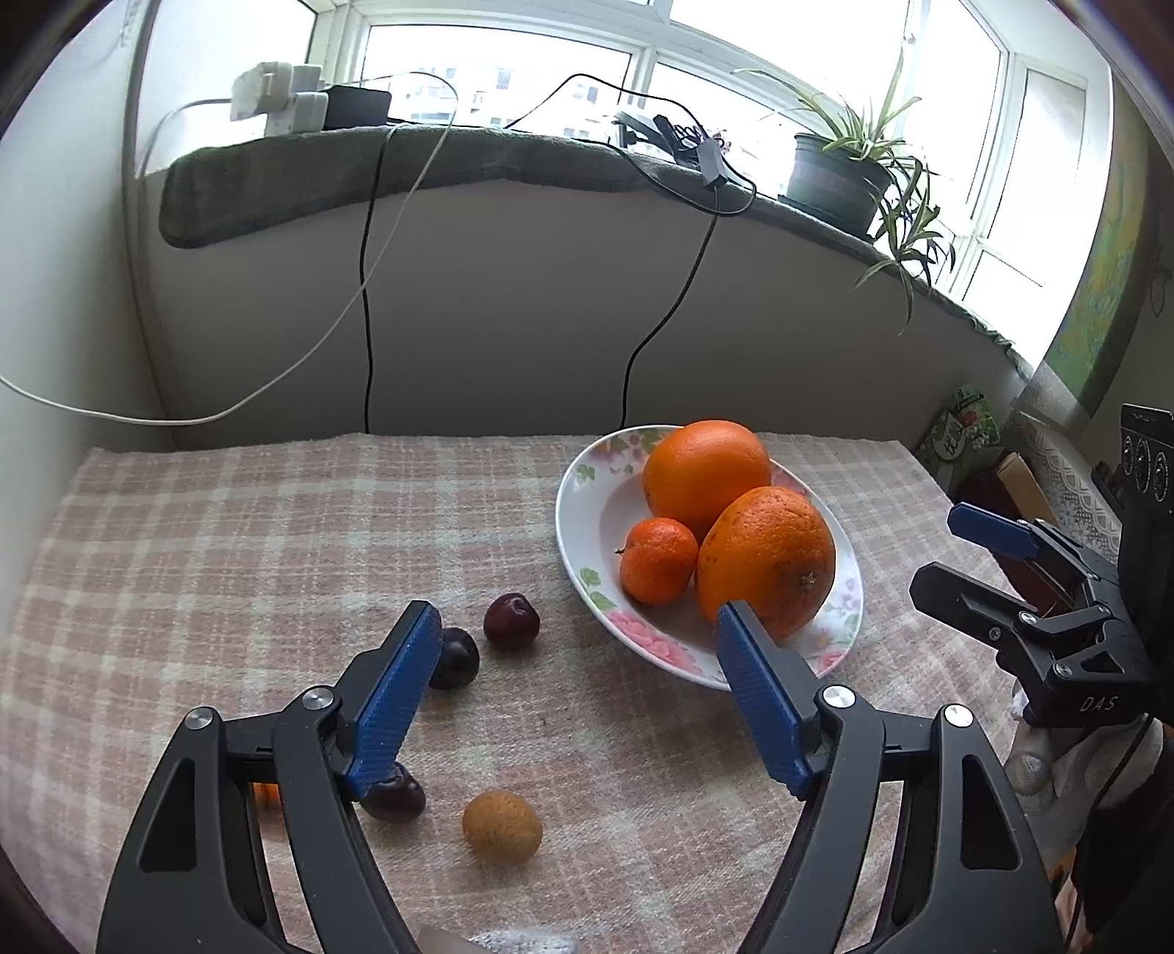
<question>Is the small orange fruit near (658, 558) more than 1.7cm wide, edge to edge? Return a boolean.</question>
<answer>true</answer>
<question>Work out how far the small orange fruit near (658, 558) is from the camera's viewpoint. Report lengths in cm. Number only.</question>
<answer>19.5</answer>
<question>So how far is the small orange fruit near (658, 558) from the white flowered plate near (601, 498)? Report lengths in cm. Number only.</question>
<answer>5.8</answer>
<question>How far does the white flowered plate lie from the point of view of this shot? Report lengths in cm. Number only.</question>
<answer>24.2</answer>
